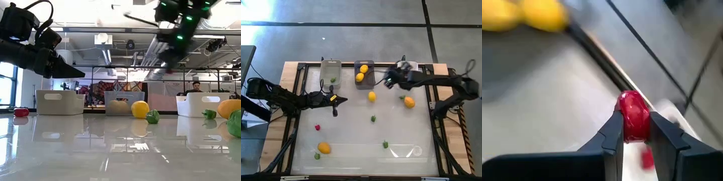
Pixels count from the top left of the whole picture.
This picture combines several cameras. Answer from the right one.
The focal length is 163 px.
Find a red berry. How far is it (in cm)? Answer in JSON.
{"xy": [634, 115], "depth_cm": 9.9}
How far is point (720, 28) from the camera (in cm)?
341.0
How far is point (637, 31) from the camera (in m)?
1.825
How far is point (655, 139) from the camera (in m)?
0.084
